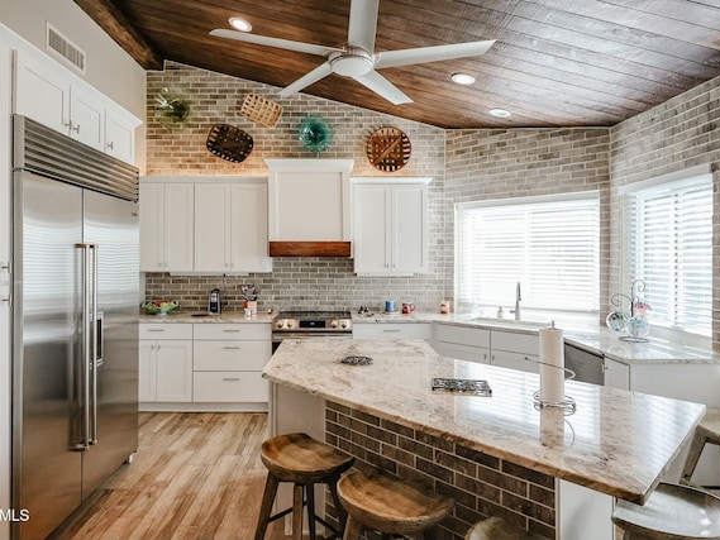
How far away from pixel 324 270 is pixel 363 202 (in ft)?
2.84

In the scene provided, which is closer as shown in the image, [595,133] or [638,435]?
[638,435]

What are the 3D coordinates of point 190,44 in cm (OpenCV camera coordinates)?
(-161, -214, 423)

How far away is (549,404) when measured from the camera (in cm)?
170

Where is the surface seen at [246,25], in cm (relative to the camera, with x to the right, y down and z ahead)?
(-89, -190, 349)

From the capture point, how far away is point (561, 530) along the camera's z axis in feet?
4.48

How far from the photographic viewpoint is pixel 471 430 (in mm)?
1442

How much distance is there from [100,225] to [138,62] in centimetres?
291

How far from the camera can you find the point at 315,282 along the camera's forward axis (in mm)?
4926

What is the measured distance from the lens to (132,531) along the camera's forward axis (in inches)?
91.7

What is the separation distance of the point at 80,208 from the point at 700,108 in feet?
12.8

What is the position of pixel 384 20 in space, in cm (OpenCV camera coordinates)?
(15, -159, 289)

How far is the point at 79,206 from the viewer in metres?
2.37

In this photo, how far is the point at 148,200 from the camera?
14.7 feet

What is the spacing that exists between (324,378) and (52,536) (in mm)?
1684

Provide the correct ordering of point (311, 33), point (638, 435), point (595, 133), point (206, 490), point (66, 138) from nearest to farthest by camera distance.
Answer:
point (638, 435) < point (66, 138) < point (206, 490) < point (311, 33) < point (595, 133)

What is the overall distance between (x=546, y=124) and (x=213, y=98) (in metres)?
3.41

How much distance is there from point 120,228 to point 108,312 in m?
0.56

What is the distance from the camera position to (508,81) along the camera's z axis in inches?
135

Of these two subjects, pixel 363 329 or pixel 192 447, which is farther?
pixel 363 329

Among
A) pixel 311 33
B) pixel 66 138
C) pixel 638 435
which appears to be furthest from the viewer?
pixel 311 33

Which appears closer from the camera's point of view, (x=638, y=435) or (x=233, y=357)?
(x=638, y=435)

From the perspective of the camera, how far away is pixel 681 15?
2314mm
